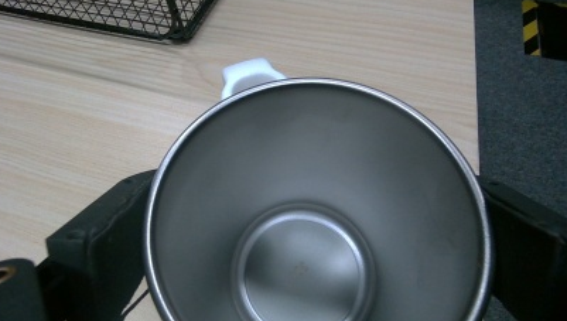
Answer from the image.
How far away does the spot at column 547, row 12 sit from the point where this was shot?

The camera sees the spot at column 547, row 12 at a depth of 1554 millimetres.

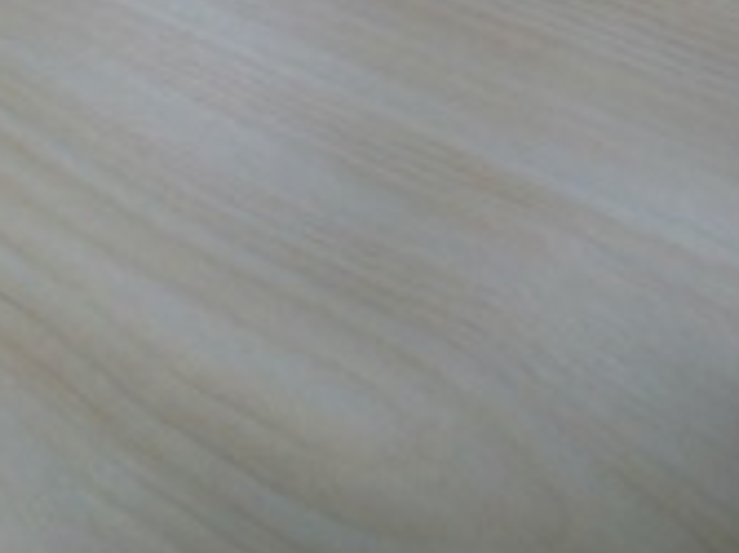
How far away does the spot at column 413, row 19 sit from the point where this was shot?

The camera sees the spot at column 413, row 19 at a depth of 172 millimetres.

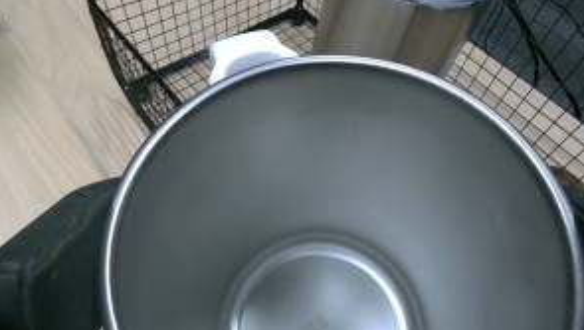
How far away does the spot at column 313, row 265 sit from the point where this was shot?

The camera sees the spot at column 313, row 265 at a depth of 106 millimetres.

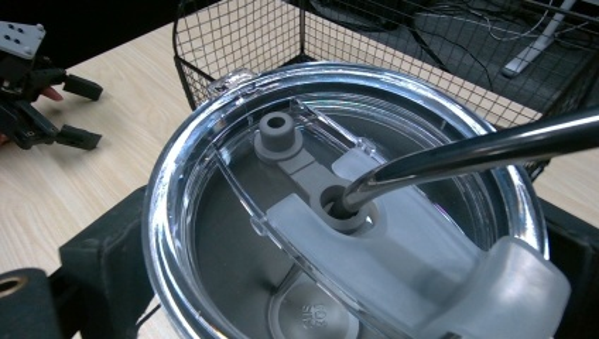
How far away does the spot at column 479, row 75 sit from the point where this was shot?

The camera sees the spot at column 479, row 75 at a depth of 1463 millimetres.

